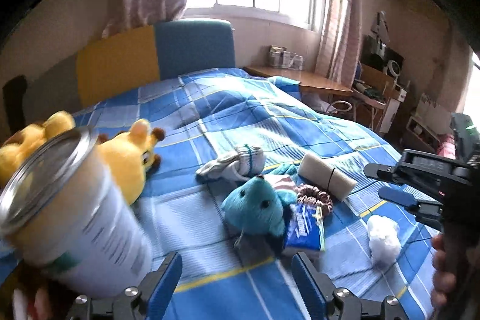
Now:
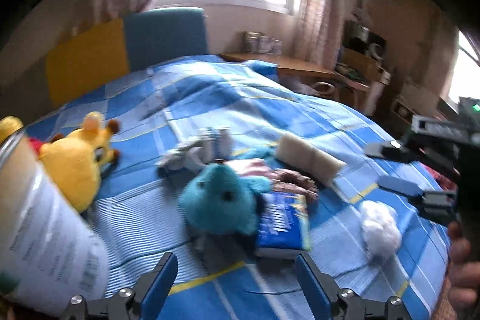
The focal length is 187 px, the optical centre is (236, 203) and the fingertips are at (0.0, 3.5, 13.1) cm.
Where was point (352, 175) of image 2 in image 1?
[363, 193]
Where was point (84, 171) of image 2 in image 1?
[134, 171]
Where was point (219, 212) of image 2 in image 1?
[255, 217]
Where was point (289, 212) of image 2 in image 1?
[309, 220]
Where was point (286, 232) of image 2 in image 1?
[306, 236]
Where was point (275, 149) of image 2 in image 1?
[298, 167]
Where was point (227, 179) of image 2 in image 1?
[264, 191]
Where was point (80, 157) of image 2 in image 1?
[131, 159]
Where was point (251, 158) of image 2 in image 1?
[279, 174]
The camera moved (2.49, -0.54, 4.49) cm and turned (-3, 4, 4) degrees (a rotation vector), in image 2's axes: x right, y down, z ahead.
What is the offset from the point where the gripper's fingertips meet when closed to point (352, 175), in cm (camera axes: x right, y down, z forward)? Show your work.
Same point in image 1: (363, 193)
Lens distortion: too large to triangulate
Depth ~ 27.5 cm
Right of the camera ~ 20.0 cm
Down from the camera ~ -4.8 cm
From the fingertips = (right, down, depth) - fingertips = (20.0, -4.8, 27.5) - (0.0, 3.5, 13.1) = (20.0, -8.3, 14.4) cm
Between the fingers? no
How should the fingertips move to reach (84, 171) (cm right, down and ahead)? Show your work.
Same point in image 1: (134, 171)
Lens distortion: too large to triangulate
Depth ~ 16.2 cm
Right of the camera ~ -17.8 cm
Down from the camera ~ -3.8 cm
From the fingertips = (right, down, depth) - fingertips = (-17.8, -3.8, 16.2) - (0.0, 3.5, 13.1) = (-17.8, -7.3, 3.1) cm
Between the fingers? no
